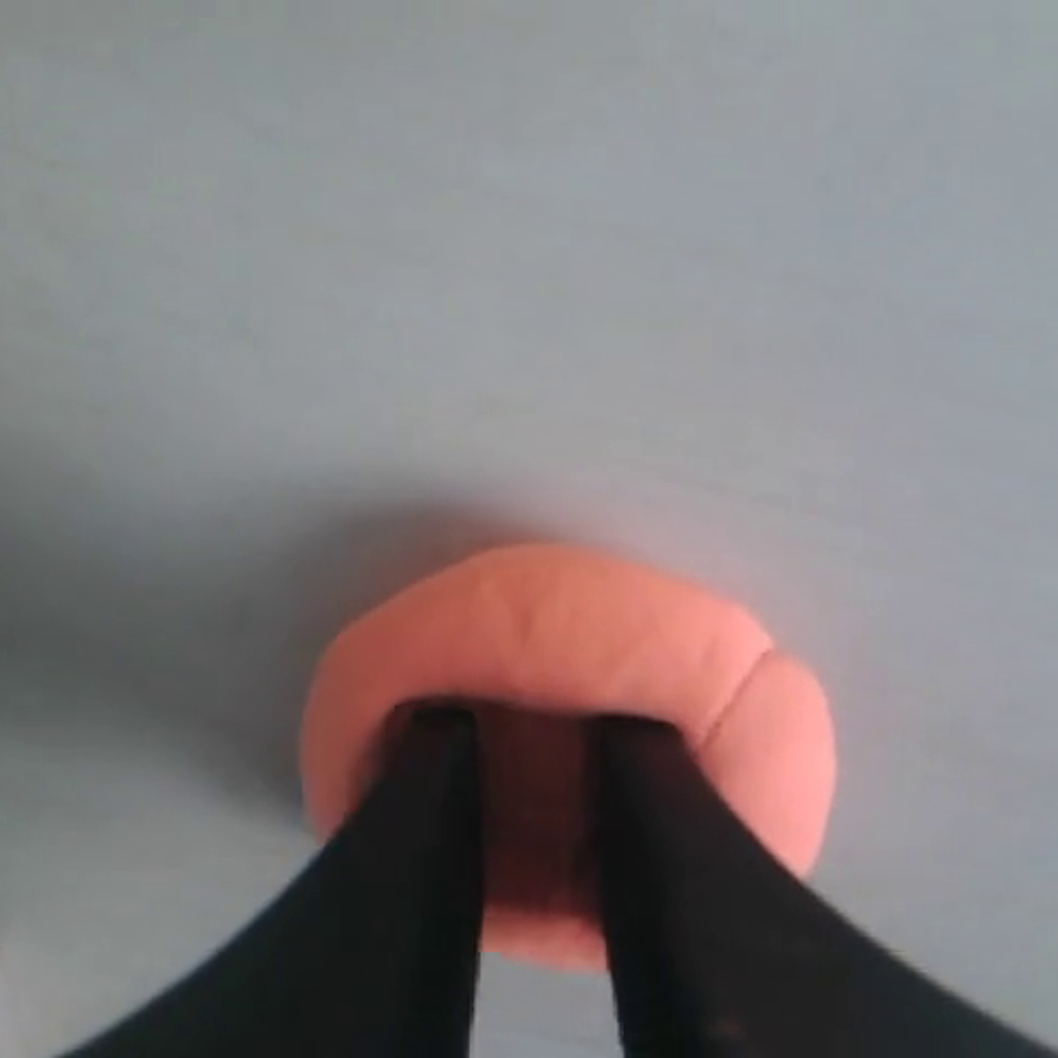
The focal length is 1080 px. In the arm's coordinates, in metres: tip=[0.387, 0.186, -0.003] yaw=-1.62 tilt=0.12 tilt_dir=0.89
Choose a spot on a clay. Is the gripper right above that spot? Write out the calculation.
Clay: at (558, 620)
Where the gripper would land: (546, 790)
Error right in the image: about 0.001 m
Error up in the image: about 0.021 m
Image right, in the arm's axes = (cos(yaw), sin(yaw)) = (cos(-1.62), sin(-1.62)) = (-0.049, -0.999)
Image up, in the arm's axes = (-sin(yaw), cos(yaw)) = (0.999, -0.049)
Move = error right * image right + error up * image up = 0.001 * (-0.049, -0.999) + 0.021 * (0.999, -0.049) = (0.021, -0.002) m
New position = tip + move = (0.387, 0.186) + (0.021, -0.002) = (0.408, 0.184) m
Distance to move = sqrt(0.021^2 + (-0.002)^2) = 0.021 m
Lined up (within 0.02 m)? 0.021 >= 0.02, so no
